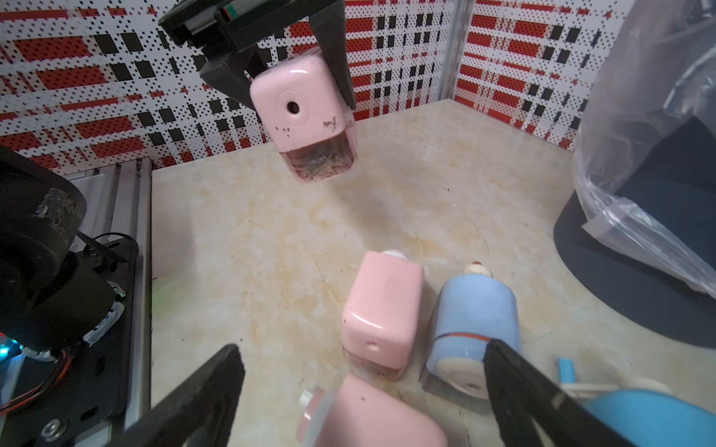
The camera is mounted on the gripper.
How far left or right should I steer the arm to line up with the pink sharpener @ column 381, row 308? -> Estimate: 1.4 cm right.
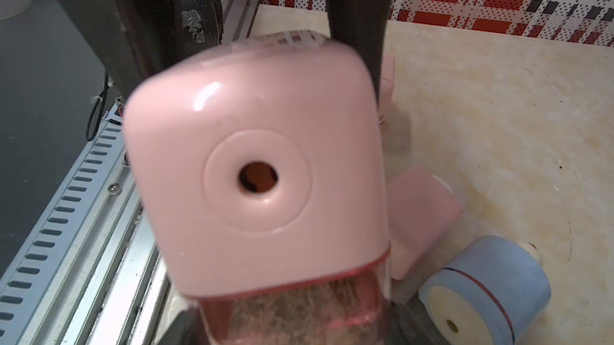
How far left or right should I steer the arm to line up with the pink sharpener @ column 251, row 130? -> Estimate: 0.8 cm left.
